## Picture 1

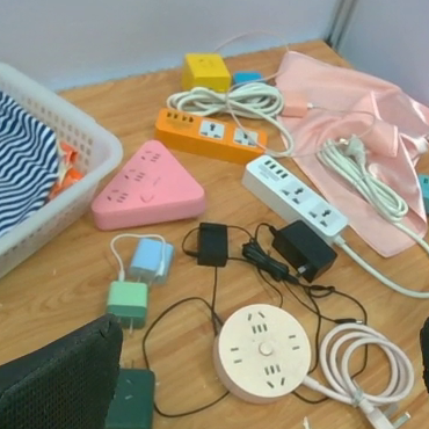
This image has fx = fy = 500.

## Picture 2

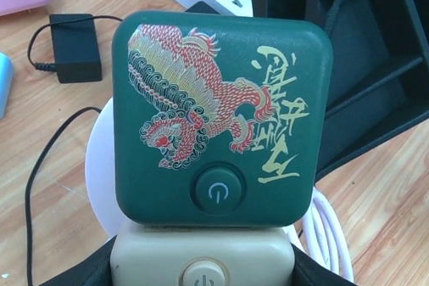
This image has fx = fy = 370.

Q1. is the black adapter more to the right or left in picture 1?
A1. right

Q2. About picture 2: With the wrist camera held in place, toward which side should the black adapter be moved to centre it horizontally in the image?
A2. right

